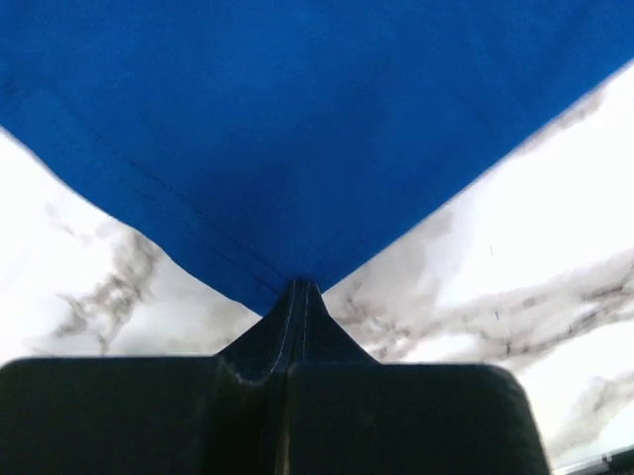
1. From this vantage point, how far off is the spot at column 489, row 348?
16.3 cm
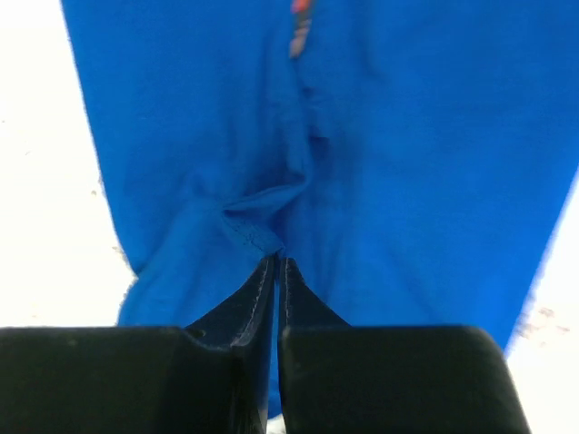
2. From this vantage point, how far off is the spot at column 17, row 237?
22.3 cm
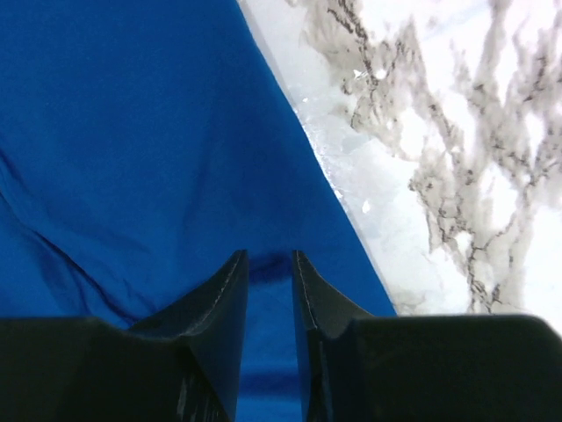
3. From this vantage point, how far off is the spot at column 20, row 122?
13.8 cm
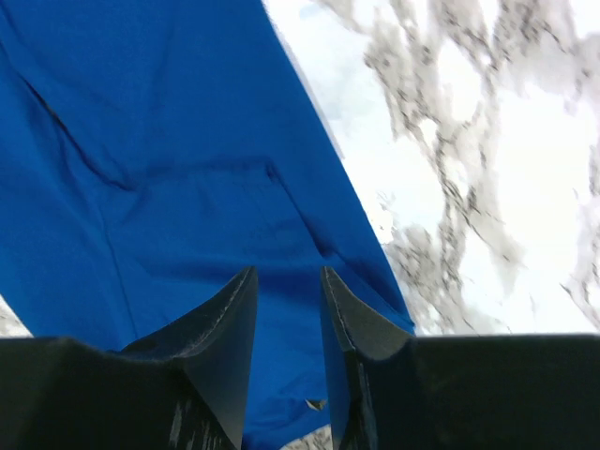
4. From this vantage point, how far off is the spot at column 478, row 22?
18.7 cm
